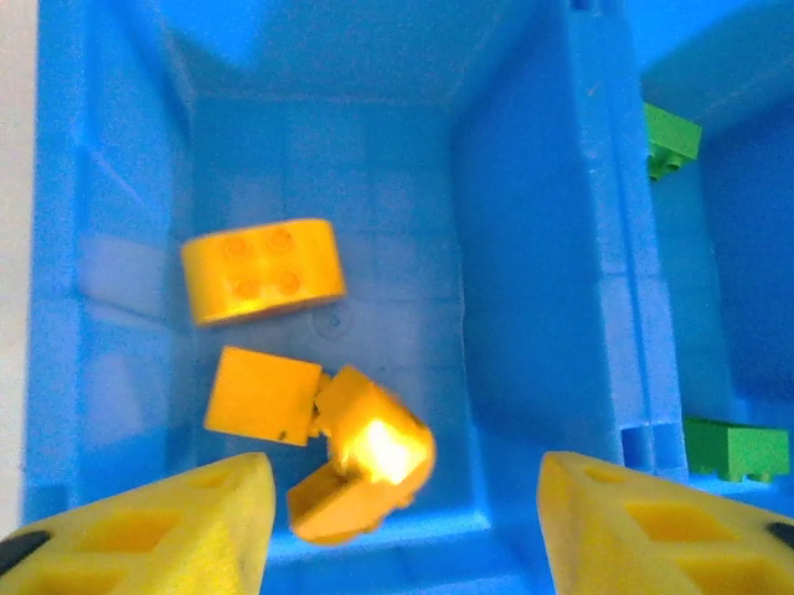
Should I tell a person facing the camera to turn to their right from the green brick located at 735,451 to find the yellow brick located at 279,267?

yes

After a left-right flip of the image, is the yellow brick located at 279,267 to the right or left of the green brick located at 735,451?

right

